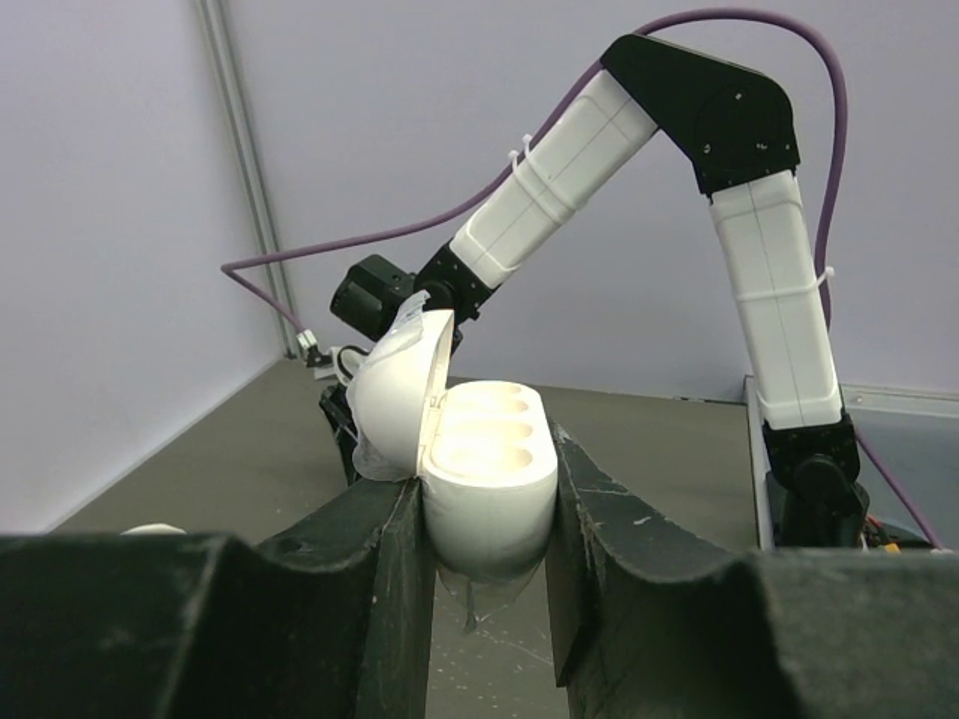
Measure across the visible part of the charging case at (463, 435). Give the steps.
Actual size ~ 5.1 cm
Opposite edges: (399, 331), (539, 559)
Apparent size = sqrt((539 - 399)**2 + (559 - 331)**2) = 268 px
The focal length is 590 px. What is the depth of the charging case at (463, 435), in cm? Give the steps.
Distance = focal length * actual size / apparent size = 590 * 5.1 / 268 = 11.2 cm
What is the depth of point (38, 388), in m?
0.627
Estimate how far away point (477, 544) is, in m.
0.099
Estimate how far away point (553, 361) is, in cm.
87.6
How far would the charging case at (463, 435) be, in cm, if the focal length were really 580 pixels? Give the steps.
Distance = focal length * actual size / apparent size = 580 * 5.1 / 268 = 11.0 cm
